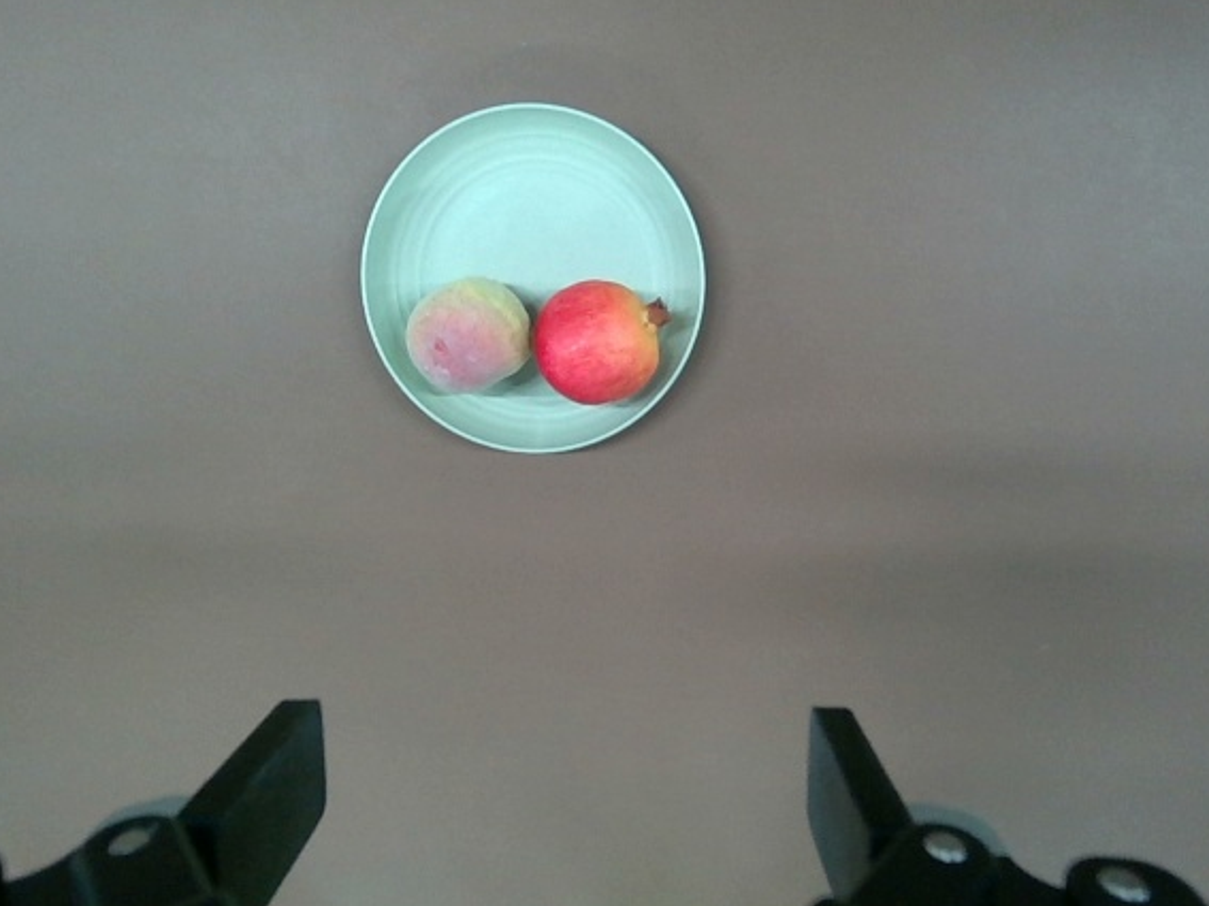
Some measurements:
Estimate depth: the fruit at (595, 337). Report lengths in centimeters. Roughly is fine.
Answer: 49 centimeters
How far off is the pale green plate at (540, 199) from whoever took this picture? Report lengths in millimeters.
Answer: 550 millimeters
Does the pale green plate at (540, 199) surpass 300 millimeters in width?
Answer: no
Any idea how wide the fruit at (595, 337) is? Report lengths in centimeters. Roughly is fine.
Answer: 8 centimeters
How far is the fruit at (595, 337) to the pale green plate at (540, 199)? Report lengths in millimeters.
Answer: 121 millimeters
